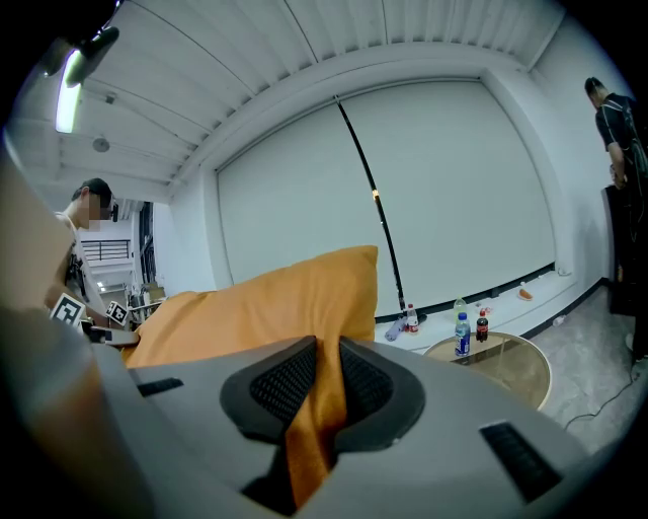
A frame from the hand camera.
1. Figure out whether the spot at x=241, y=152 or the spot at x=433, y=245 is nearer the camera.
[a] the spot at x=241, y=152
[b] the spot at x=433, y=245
[b] the spot at x=433, y=245
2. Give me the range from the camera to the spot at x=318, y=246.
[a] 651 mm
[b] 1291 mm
[b] 1291 mm
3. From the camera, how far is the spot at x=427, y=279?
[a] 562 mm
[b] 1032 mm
[b] 1032 mm
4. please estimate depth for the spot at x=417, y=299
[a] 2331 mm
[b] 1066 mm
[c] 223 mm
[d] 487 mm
[b] 1066 mm
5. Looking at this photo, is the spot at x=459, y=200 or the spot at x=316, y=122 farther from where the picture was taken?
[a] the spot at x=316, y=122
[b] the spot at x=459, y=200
[a] the spot at x=316, y=122
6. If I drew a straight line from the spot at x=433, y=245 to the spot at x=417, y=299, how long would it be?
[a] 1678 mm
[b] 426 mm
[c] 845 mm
[b] 426 mm
